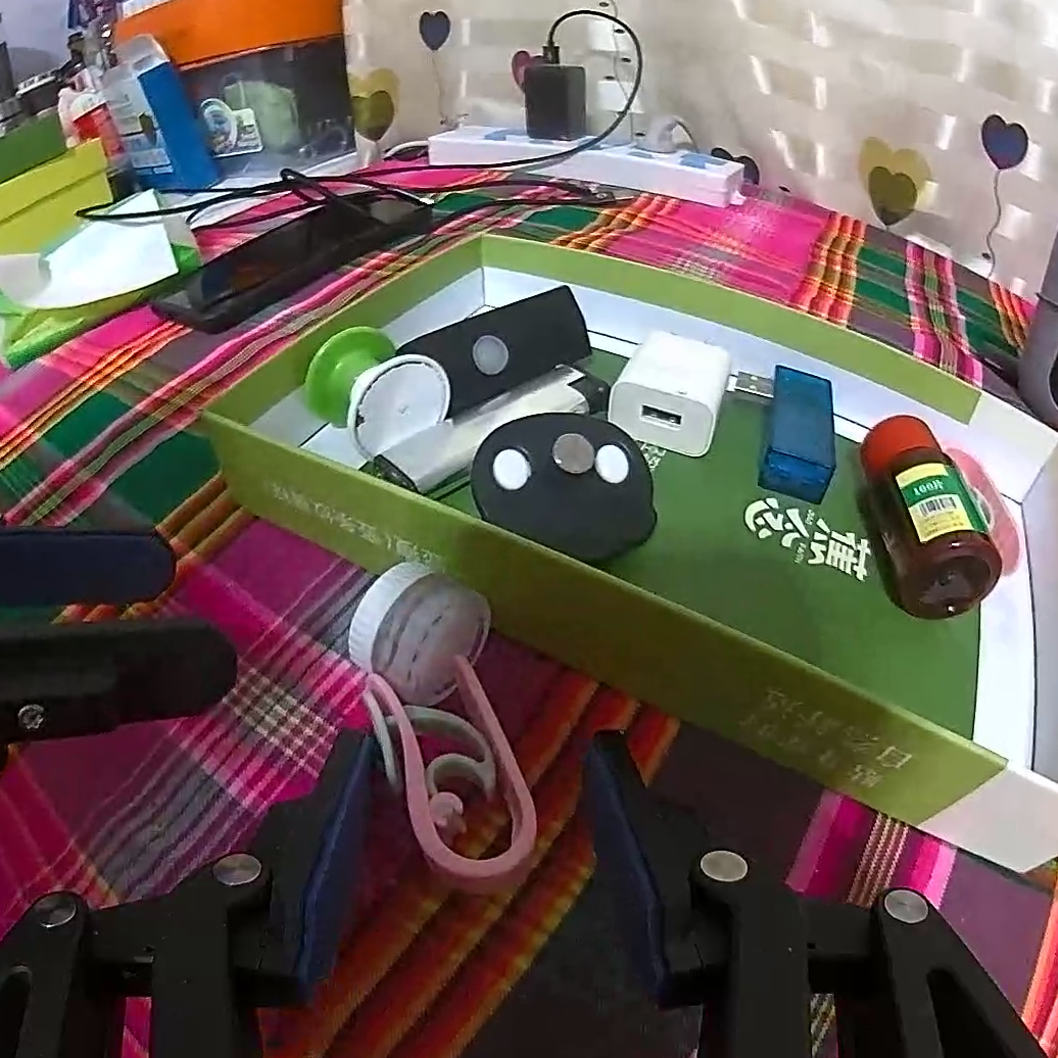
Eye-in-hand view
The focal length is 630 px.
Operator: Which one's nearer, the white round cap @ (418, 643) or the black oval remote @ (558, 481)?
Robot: white round cap
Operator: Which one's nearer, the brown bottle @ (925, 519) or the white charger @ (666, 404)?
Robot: brown bottle
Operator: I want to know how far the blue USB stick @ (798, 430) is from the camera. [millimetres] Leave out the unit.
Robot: 166
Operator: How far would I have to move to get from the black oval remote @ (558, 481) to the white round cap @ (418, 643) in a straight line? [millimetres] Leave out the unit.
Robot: 56
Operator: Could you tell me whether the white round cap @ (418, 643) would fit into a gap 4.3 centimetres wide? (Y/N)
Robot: Y
